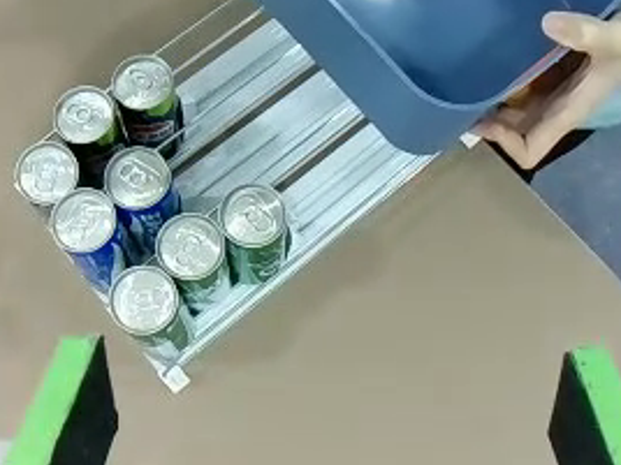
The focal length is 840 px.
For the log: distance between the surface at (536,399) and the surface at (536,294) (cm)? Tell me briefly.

About 9.8 centimeters.

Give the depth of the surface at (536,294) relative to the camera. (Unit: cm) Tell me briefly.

I'd estimate 75.8 centimeters.

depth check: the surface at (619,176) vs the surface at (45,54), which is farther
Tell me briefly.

It's the surface at (619,176).

